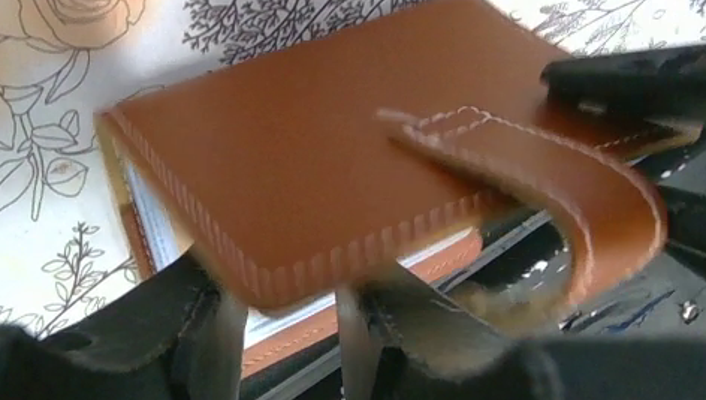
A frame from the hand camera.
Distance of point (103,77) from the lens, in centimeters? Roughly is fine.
13
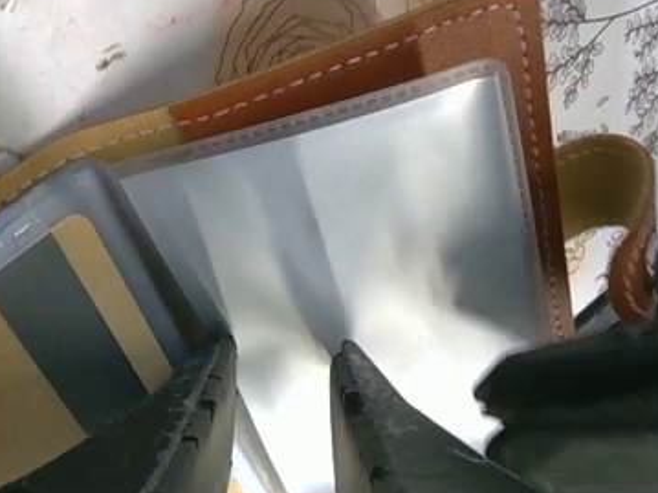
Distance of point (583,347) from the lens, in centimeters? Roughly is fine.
13
